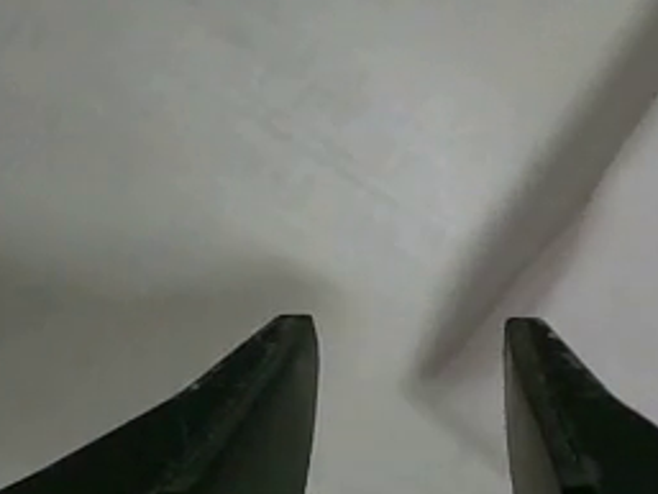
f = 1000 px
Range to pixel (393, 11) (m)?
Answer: Pixel (393, 11) has a depth from the camera of 0.180 meters.
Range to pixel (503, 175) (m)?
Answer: Pixel (503, 175) has a depth from the camera of 0.193 meters.
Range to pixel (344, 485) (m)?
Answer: Pixel (344, 485) has a depth from the camera of 0.189 meters.
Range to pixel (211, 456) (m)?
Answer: Pixel (211, 456) has a depth from the camera of 0.094 meters.
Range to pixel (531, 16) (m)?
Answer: Pixel (531, 16) has a depth from the camera of 0.191 meters.
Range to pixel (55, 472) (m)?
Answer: Pixel (55, 472) has a depth from the camera of 0.092 meters.
